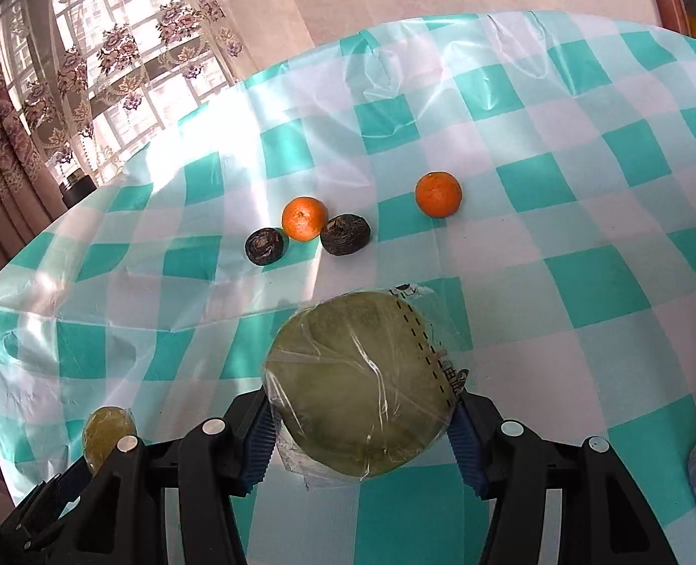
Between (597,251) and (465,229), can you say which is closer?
(597,251)

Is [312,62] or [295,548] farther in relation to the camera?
[312,62]

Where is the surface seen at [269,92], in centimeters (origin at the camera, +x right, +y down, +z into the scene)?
(-8.4, -19.7, 27.0)

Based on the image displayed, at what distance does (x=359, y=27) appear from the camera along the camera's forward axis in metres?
0.65

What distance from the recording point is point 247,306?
9.70 inches

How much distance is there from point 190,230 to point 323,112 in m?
0.18

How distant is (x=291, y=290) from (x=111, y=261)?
0.669 ft

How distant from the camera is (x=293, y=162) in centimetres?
29.7

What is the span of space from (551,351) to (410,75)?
267 millimetres

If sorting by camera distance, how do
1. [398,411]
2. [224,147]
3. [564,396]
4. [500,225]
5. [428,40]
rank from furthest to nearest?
[224,147], [428,40], [500,225], [564,396], [398,411]

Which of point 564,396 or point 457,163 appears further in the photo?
point 457,163

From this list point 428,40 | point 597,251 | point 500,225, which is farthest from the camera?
point 428,40

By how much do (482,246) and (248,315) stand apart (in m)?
0.18

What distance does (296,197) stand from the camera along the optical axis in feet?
0.89

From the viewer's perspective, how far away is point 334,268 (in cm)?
23.7

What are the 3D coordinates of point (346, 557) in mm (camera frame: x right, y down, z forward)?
(-2, 114, 91)

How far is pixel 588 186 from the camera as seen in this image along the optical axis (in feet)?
0.60

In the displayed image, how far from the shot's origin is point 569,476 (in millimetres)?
52

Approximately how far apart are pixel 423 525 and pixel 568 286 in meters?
0.14

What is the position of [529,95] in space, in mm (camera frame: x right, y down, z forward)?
(169, -181, 217)

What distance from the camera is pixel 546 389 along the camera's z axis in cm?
11.2

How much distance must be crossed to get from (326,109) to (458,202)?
162mm

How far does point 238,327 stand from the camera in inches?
9.07
